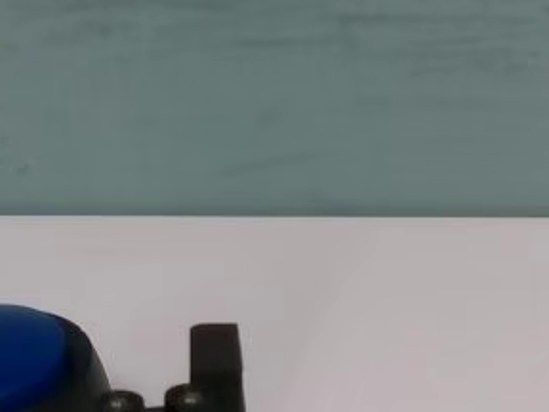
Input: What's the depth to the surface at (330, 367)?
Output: 38.2 centimeters
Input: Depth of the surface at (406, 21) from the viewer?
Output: 47.3 centimeters
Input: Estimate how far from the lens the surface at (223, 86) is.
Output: 49.8 centimeters
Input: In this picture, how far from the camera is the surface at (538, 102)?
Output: 47.6 centimeters
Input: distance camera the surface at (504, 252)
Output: 45.9 centimeters
